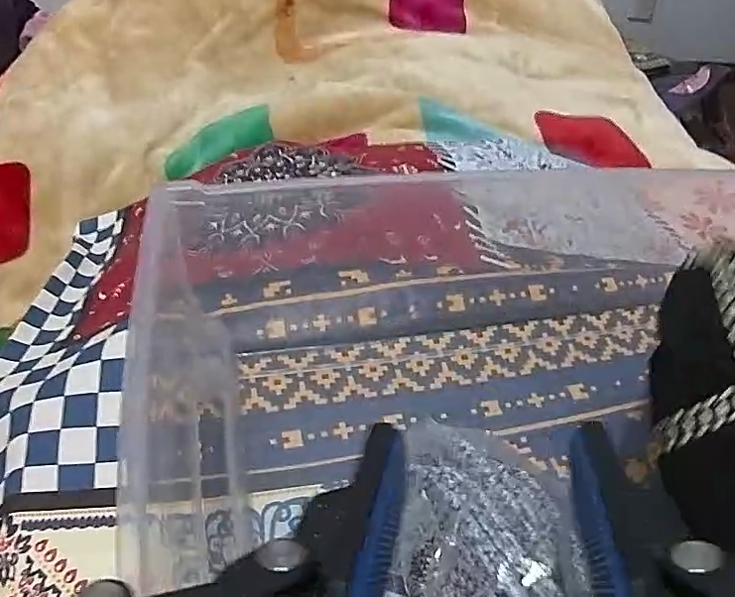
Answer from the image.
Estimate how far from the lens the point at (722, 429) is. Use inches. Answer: 5.2 inches
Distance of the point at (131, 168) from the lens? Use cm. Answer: 47.8 centimeters
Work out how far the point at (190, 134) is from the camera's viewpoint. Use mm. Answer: 485 millimeters
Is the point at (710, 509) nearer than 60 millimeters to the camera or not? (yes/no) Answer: no
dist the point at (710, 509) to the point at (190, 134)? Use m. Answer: 0.467 meters
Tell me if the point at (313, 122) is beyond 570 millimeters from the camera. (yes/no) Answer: no
